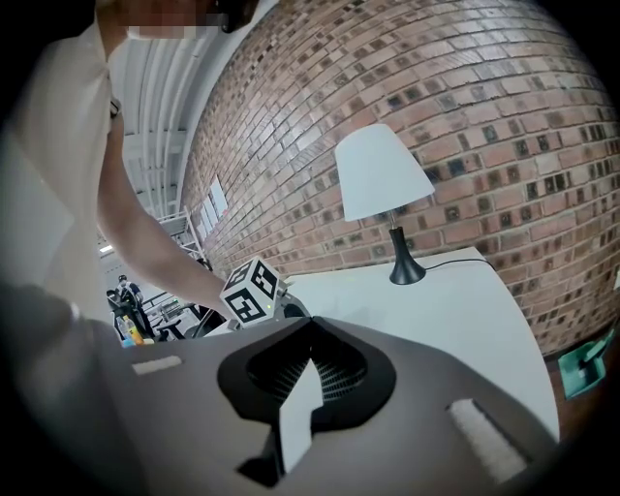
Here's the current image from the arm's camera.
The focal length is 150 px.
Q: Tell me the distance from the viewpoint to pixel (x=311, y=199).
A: approx. 22.3 in
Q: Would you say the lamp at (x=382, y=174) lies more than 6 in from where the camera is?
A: yes
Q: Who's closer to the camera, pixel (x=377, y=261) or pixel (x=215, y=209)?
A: pixel (x=377, y=261)
